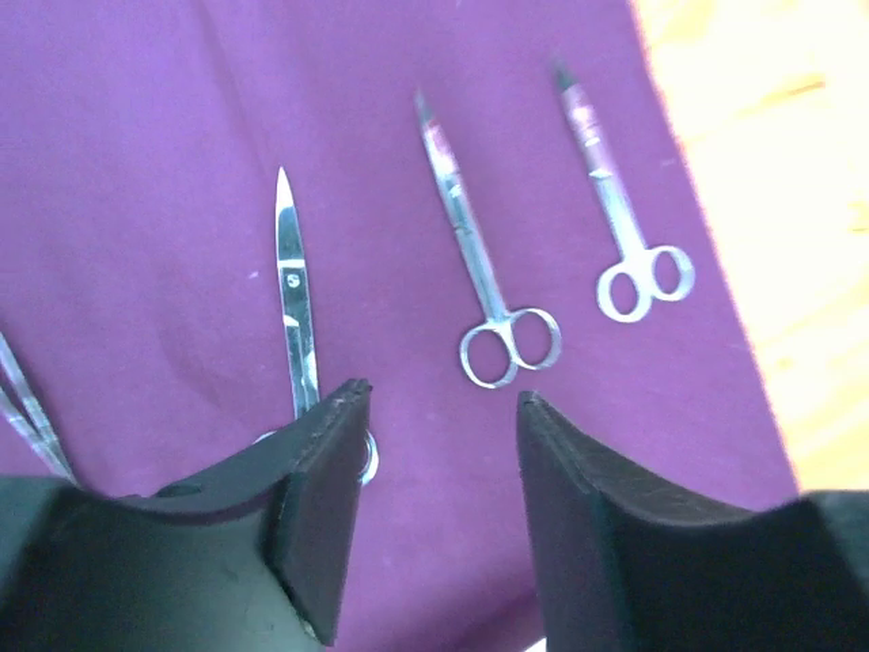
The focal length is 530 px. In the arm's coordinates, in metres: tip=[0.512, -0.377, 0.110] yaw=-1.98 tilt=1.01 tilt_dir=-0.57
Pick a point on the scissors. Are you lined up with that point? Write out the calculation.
Scissors: at (503, 319)
Going straight down, the gripper lands at: (394, 393)
Gap right in the image ≈ 0.048 m
Gap up in the image ≈ 0.035 m
Image right, in the arm's axes = (cos(yaw), sin(yaw)) = (cos(-1.98), sin(-1.98)) = (-0.398, -0.917)
Image up, in the arm's axes = (-sin(yaw), cos(yaw)) = (0.917, -0.398)
Move = gap right * image right + gap up * image up = 0.048 * (-0.398, -0.917) + 0.035 * (0.917, -0.398) = (0.013, -0.058) m
Target = tip + move = (0.512, -0.377) + (0.013, -0.058) = (0.525, -0.435) m
Distance to move = sqrt(0.013^2 + (-0.058)^2) = 0.059 m
Lined up (within 0.02 m)? 0.059 >= 0.02, so no
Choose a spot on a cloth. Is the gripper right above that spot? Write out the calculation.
Cloth: at (155, 116)
Going straight down, the gripper lands at: (394, 393)
Gap right in the image ≈ -0.103 m
Gap up in the image ≈ 0.109 m
Image right, in the arm's axes = (cos(yaw), sin(yaw)) = (cos(-1.98), sin(-1.98)) = (-0.398, -0.917)
Image up, in the arm's axes = (-sin(yaw), cos(yaw)) = (0.917, -0.398)
Move = gap right * image right + gap up * image up = -0.103 * (-0.398, -0.917) + 0.109 * (0.917, -0.398) = (0.141, 0.051) m
Target = tip + move = (0.512, -0.377) + (0.141, 0.051) = (0.653, -0.326) m
Distance to move = sqrt(0.141^2 + 0.051^2) = 0.150 m
Lined up (within 0.02 m)? 0.150 >= 0.02, so no
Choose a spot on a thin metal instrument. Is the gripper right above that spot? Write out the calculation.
Thin metal instrument: at (34, 428)
Going straight down, the gripper lands at: (394, 393)
Gap right in the image ≈ -0.136 m
Gap up in the image ≈ -0.015 m
Image right, in the arm's axes = (cos(yaw), sin(yaw)) = (cos(-1.98), sin(-1.98)) = (-0.398, -0.917)
Image up, in the arm's axes = (-sin(yaw), cos(yaw)) = (0.917, -0.398)
Move = gap right * image right + gap up * image up = -0.136 * (-0.398, -0.917) + (-0.015) * (0.917, -0.398) = (0.040, 0.131) m
Target = tip + move = (0.512, -0.377) + (0.040, 0.131) = (0.552, -0.246) m
Distance to move = sqrt(0.040^2 + 0.131^2) = 0.137 m
Lined up (within 0.02 m)? 0.137 >= 0.02, so no
